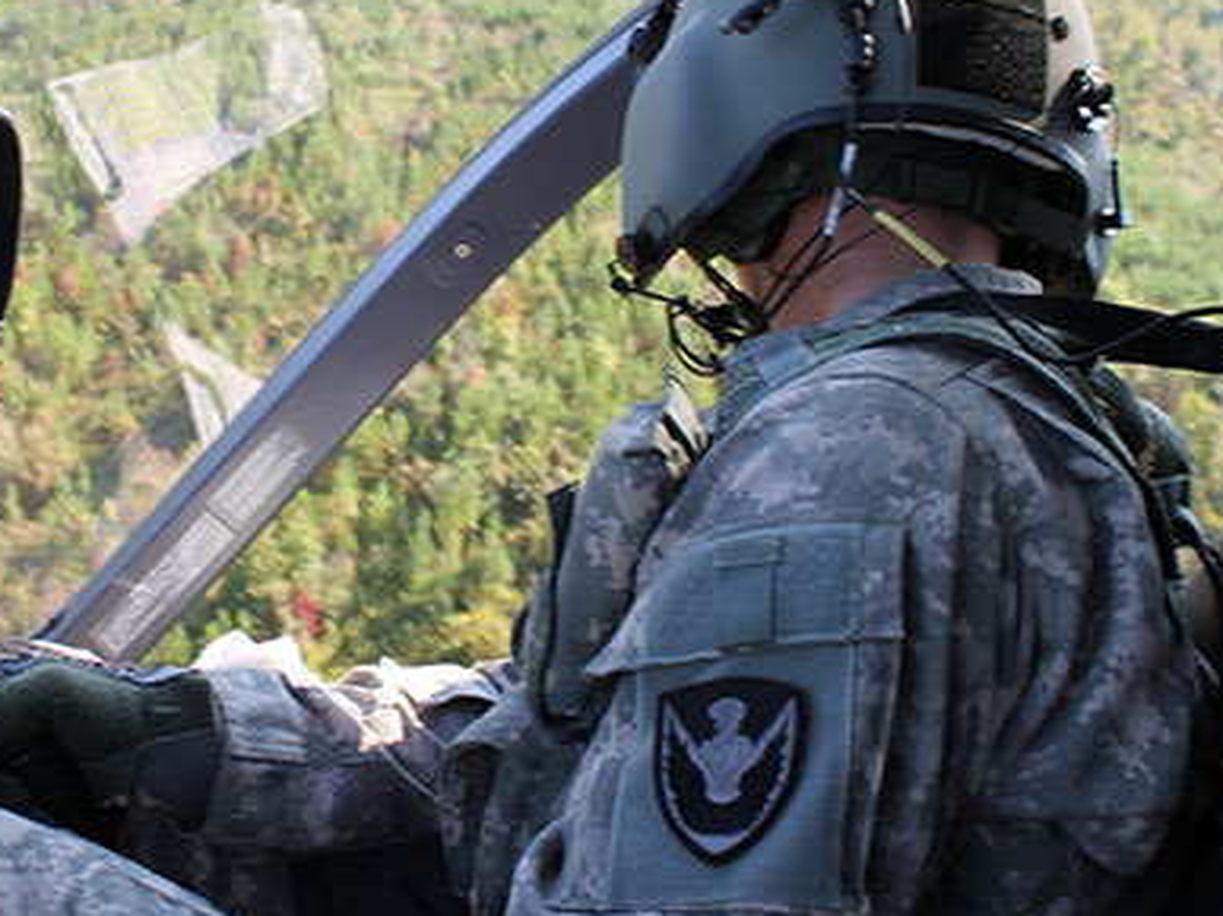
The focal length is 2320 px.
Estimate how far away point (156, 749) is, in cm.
147.0
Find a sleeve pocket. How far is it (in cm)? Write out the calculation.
Pixel: (742, 730)
Endpoints: (651, 908), (847, 524)
Span in pixels = sqrt((847 - 651)**2 + (908 - 524)**2) = 431 px
Actual span ~ 19.5 cm
Depth = focal length * actual span / span in pixels = 2320 * 19.5 / 431 = 105.0 cm
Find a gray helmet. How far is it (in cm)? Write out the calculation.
Pixel: (872, 80)
Endpoints: (638, 87), (1101, 74)
Span in pixels = sqrt((1101 - 638)**2 + (87 - 74)**2) = 463 px
Actual span ~ 24.5 cm
Depth = focal length * actual span / span in pixels = 2320 * 24.5 / 463 = 122.8 cm
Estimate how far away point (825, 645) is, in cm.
104.0
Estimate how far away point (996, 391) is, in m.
1.12
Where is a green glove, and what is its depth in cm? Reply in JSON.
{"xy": [77, 746], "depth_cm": 145.5}
